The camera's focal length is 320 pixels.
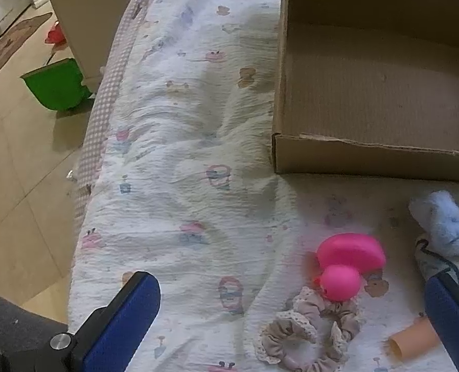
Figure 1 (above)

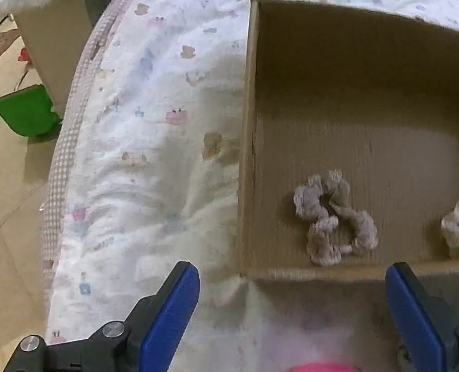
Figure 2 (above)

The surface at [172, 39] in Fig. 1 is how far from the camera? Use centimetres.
35.8

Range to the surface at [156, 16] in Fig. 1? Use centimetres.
37.2

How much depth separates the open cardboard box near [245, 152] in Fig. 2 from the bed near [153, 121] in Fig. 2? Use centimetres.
14.6

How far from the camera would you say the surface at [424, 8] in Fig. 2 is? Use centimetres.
48.9

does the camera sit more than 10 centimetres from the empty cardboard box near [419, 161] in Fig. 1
Yep

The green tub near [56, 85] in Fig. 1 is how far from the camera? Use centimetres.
96.9

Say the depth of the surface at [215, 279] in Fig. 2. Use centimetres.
22.7

